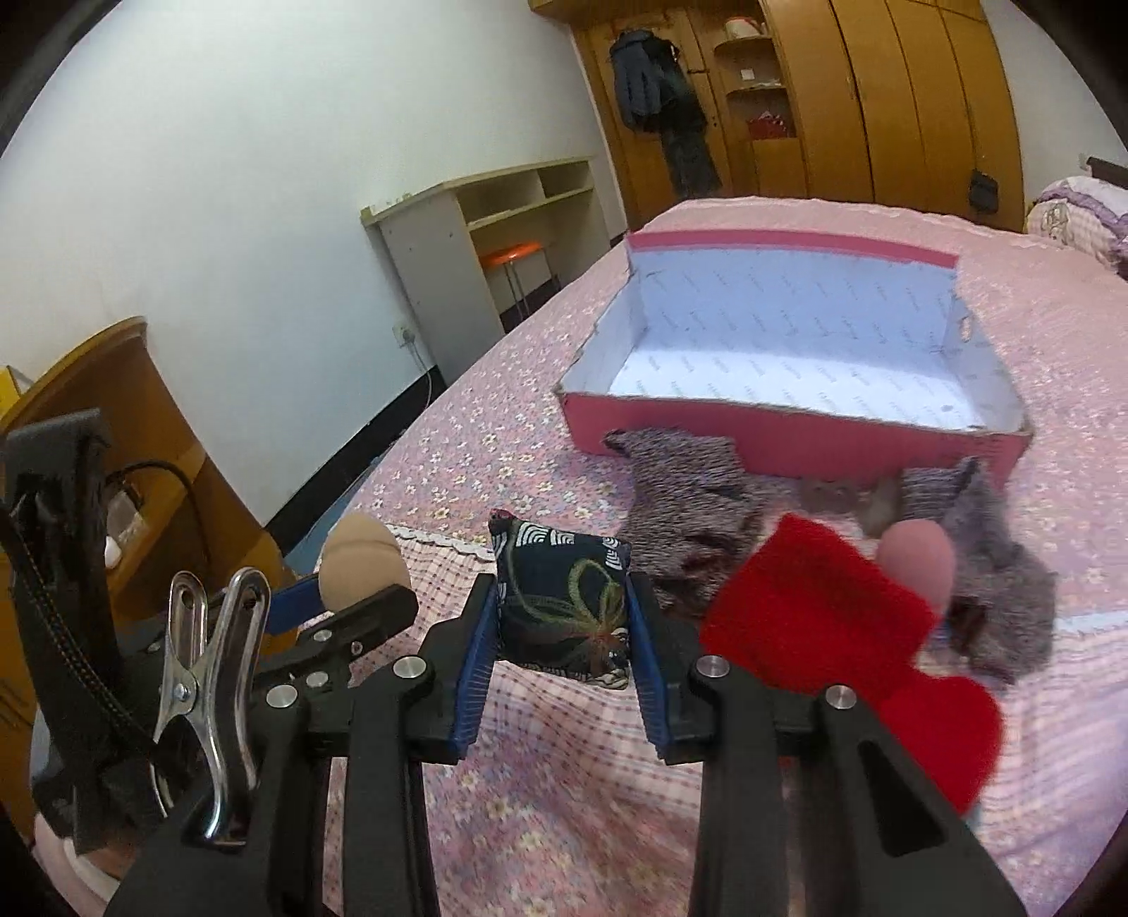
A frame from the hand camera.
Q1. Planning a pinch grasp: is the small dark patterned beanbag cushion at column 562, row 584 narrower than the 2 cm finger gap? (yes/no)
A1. no

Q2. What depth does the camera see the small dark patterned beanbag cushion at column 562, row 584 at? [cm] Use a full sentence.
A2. The estimated depth of the small dark patterned beanbag cushion at column 562, row 584 from the camera is 10.5 cm.

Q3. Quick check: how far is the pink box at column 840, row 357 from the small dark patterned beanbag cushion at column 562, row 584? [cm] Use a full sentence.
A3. The pink box at column 840, row 357 and the small dark patterned beanbag cushion at column 562, row 584 sit about 28.4 cm from each other.

